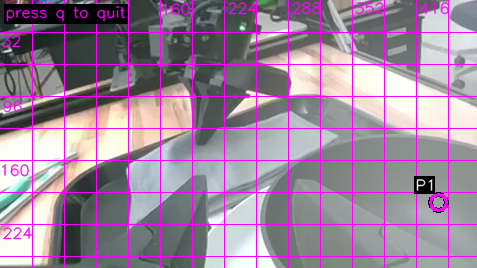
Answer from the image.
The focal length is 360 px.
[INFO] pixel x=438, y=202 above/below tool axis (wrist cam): Down: 0.073 meters.
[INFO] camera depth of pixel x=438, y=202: 0.240 meters.
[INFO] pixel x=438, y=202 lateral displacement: Right: 0.137 meters.
